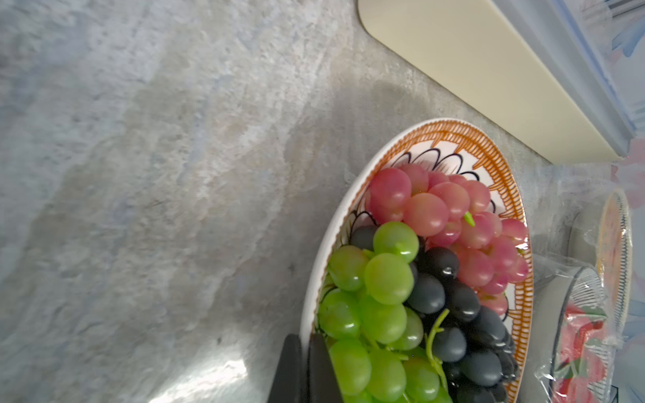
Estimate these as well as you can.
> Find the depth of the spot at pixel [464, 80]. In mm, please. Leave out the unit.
191
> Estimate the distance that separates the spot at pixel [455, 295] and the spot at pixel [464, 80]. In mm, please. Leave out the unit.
143
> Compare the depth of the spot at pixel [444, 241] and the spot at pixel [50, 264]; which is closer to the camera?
spot at pixel [50, 264]
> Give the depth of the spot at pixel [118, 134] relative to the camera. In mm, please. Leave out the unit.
87
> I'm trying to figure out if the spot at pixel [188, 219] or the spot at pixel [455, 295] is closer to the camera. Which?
spot at pixel [188, 219]
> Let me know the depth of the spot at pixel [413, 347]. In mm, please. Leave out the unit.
117
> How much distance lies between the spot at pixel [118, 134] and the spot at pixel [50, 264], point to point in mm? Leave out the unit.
46
